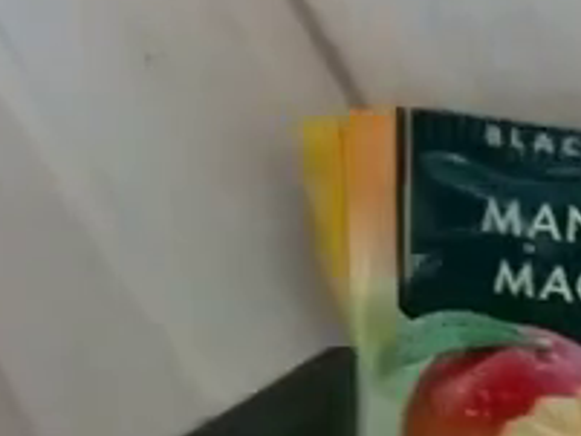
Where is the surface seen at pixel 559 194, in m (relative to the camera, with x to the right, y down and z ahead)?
(0.023, -0.002, 0.079)

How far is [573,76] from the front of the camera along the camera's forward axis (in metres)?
0.08

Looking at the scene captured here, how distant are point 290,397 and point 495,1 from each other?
1.65 inches

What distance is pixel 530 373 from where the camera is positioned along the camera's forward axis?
0.08m

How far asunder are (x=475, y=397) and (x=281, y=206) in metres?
0.03

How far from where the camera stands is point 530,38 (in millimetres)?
84

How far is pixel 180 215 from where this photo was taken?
0.10 meters

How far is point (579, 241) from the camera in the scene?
0.259ft

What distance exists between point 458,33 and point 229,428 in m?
0.04

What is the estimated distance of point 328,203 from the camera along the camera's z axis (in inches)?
3.52

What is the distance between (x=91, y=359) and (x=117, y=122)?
1.10 inches

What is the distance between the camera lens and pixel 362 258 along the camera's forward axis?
0.289 ft

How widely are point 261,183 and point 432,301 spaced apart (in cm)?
2.3

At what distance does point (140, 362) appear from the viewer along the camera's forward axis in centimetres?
11.1

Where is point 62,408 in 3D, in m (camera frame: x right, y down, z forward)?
(-0.025, 0.022, 0.116)

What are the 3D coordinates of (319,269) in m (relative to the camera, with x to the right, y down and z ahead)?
(0.003, 0.005, 0.099)

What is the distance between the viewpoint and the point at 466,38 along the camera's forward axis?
0.09 meters
